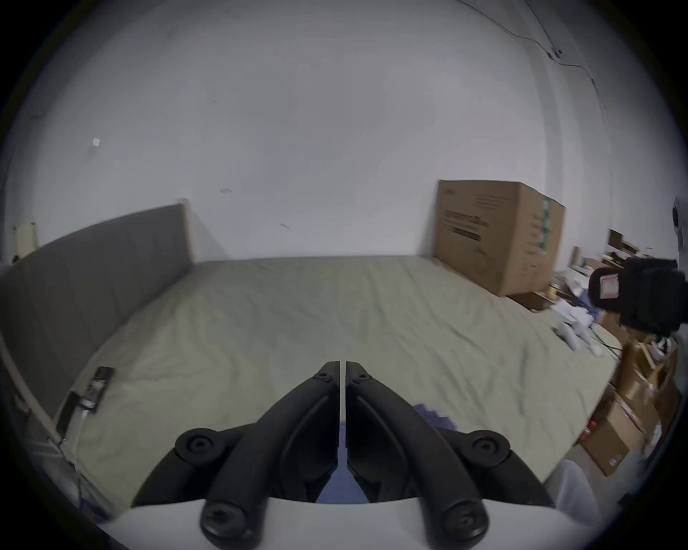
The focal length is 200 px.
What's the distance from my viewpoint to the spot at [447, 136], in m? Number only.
0.978
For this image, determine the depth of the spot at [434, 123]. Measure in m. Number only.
0.937
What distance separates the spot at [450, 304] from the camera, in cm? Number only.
65.0
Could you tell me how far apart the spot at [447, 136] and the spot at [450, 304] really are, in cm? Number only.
106.5
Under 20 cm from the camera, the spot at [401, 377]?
No
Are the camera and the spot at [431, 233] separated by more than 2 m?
No
